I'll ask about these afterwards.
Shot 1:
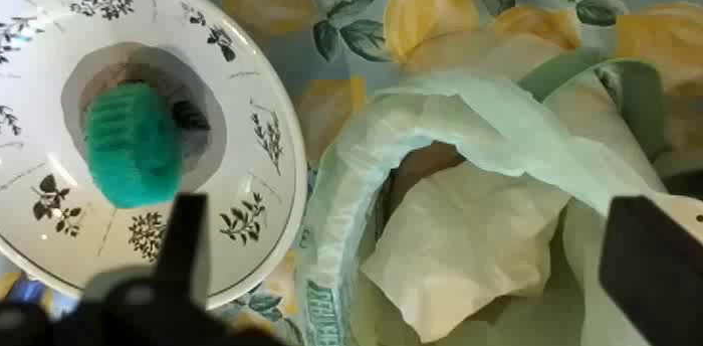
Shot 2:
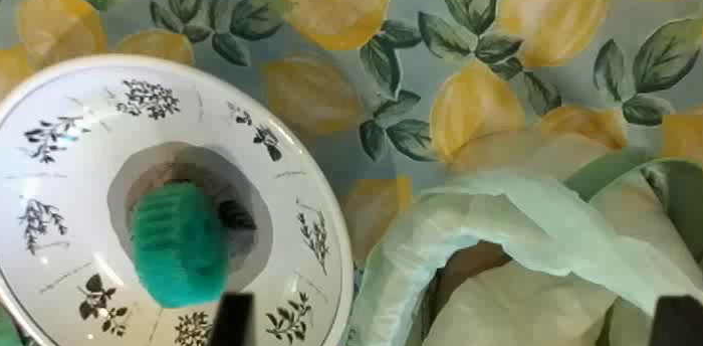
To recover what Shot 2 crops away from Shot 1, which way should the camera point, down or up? down
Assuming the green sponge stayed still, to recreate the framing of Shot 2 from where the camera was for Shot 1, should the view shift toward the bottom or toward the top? toward the top
